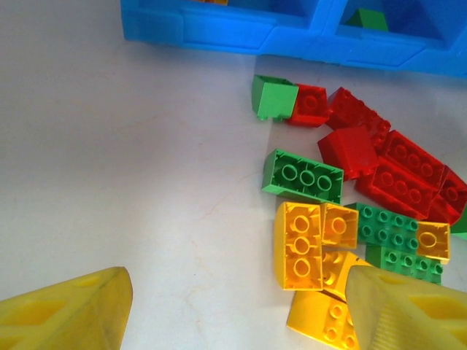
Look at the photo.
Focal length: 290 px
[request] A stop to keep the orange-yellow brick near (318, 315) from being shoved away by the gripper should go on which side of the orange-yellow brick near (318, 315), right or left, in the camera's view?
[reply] right
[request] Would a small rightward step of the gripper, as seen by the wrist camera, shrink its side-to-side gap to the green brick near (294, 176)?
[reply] yes
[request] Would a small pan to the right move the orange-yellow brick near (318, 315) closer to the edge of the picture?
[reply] no
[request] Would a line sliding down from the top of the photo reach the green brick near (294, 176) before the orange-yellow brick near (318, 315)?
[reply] yes
